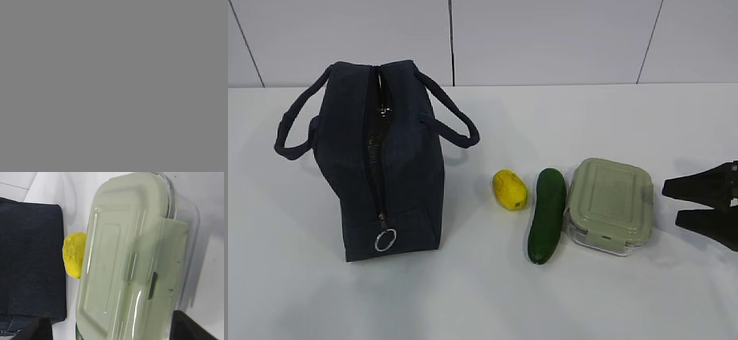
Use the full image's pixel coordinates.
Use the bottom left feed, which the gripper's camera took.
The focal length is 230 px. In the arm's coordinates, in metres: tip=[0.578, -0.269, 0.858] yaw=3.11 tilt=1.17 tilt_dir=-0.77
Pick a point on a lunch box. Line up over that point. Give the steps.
Lunch box: pixel (130, 268)
Going straight down, the gripper lands at: (213, 329)
Offset right in the picture ~ -0.012 m
Offset up in the picture ~ 0.039 m
Picture right, in the arm's axes = (cos(yaw), sin(yaw)) = (cos(3.11), sin(3.11)) = (-1.000, 0.032)
Picture up, in the arm's axes = (-sin(yaw), cos(yaw)) = (-0.032, -1.000)
Move = offset right * picture right + offset up * picture up = -0.012 * (-1.000, 0.032) + 0.039 * (-0.032, -1.000) = (0.011, -0.039) m
Goal = tip + move = (0.578, -0.269) + (0.011, -0.039) = (0.589, -0.308) m
Distance to move = sqrt(0.011**2 + (-0.039)**2) = 0.041 m
Lined up before moving (within 0.02 m)? 0.041 >= 0.02, so no
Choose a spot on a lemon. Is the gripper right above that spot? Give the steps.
Lemon: pixel (73, 255)
Going straight down, the gripper lands at: (213, 329)
Offset right in the picture ~ -0.163 m
Offset up in the picture ~ 0.098 m
Picture right, in the arm's axes = (cos(yaw), sin(yaw)) = (cos(3.11), sin(3.11)) = (-1.000, 0.032)
Picture up, in the arm's axes = (-sin(yaw), cos(yaw)) = (-0.032, -1.000)
Move = offset right * picture right + offset up * picture up = -0.163 * (-1.000, 0.032) + 0.098 * (-0.032, -1.000) = (0.160, -0.103) m
Goal = tip + move = (0.578, -0.269) + (0.160, -0.103) = (0.738, -0.372) m
Distance to move = sqrt(0.160**2 + (-0.103)**2) = 0.190 m
Lined up (within 0.02 m)? 0.190 >= 0.02, so no
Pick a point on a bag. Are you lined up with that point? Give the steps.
Bag: pixel (11, 258)
Going straight down, the gripper lands at: (213, 329)
Offset right in the picture ~ -0.275 m
Offset up in the picture ~ 0.116 m
Picture right, in the arm's axes = (cos(yaw), sin(yaw)) = (cos(3.11), sin(3.11)) = (-1.000, 0.032)
Picture up, in the arm's axes = (-sin(yaw), cos(yaw)) = (-0.032, -1.000)
Move = offset right * picture right + offset up * picture up = -0.275 * (-1.000, 0.032) + 0.116 * (-0.032, -1.000) = (0.271, -0.125) m
Goal = tip + move = (0.578, -0.269) + (0.271, -0.125) = (0.849, -0.394) m
Distance to move = sqrt(0.271**2 + (-0.125)**2) = 0.298 m
Lined up (within 0.02 m)? 0.298 >= 0.02, so no
